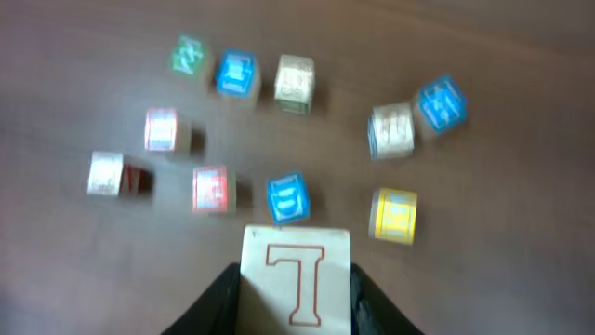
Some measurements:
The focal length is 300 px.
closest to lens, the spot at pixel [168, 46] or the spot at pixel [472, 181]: spot at pixel [472, 181]
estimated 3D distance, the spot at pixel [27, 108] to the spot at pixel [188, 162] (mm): 186
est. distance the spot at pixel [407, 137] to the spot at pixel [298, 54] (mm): 131
